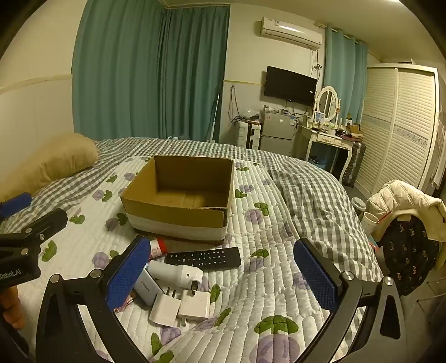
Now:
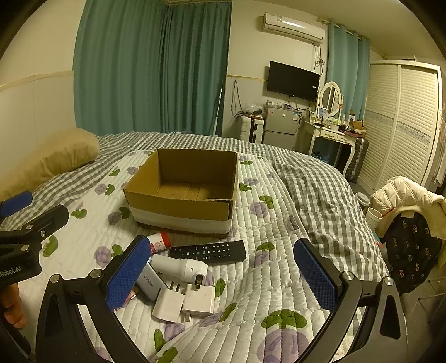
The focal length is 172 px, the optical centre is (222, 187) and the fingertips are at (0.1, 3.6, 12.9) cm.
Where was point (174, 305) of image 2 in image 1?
[170, 310]
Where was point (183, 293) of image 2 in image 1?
[179, 298]
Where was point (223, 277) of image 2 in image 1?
[218, 283]
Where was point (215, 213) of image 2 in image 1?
[210, 220]
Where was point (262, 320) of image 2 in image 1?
[255, 326]
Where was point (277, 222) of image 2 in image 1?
[271, 229]
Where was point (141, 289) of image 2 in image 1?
[138, 294]
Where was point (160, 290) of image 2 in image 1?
[157, 295]
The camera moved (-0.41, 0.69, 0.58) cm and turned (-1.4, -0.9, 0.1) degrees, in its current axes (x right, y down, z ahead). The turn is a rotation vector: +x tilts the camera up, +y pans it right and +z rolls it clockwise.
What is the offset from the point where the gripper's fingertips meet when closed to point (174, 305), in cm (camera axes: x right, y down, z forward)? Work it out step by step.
Same point in image 1: (170, 310)
Lens distortion: too large to triangulate
Depth ≈ 21.2 cm
Right of the camera ≈ -7.5 cm
Down from the camera ≈ 18.2 cm
From the fingertips = (right, down, depth) − fingertips = (-7.5, 18.2, 21.2) − (0.1, 3.6, 12.9) = (-7.6, 14.6, 8.3) cm
Between the fingers? no
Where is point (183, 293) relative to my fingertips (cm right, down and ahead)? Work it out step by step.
Same point in image 1: (179, 298)
Lens distortion: too large to triangulate
Depth ≈ 25.0 cm
Right of the camera ≈ -6.7 cm
Down from the camera ≈ 18.1 cm
From the fingertips = (right, down, depth) − fingertips = (-6.7, 18.1, 25.0) − (0.1, 3.6, 12.9) = (-6.8, 14.5, 12.1) cm
Between the fingers? no
